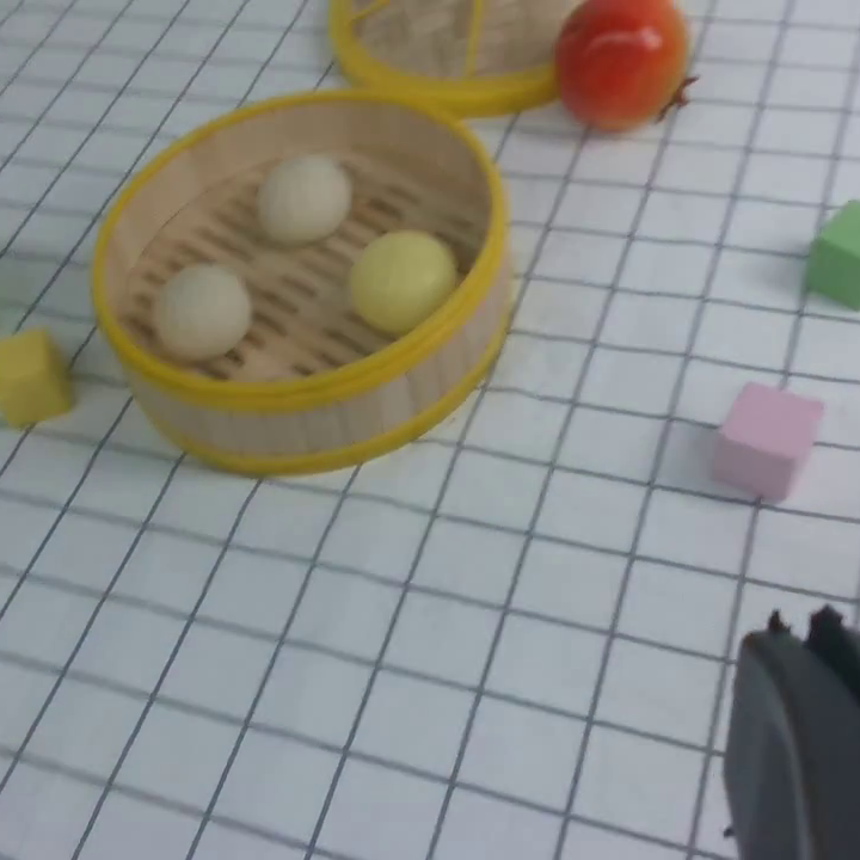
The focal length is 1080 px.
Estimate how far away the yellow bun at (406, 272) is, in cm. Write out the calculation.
Actual size ≈ 5.6 cm
Opposite edges: (362, 317), (439, 240)
Size in the image = sqrt((439 - 362)^2 + (317 - 240)^2) = 109 px
Depth = focal length * actual size / size in the image = 1080 * 5.6 / 109 = 55.5 cm
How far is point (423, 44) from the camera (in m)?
0.712
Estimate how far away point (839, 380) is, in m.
0.530
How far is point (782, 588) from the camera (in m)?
0.475
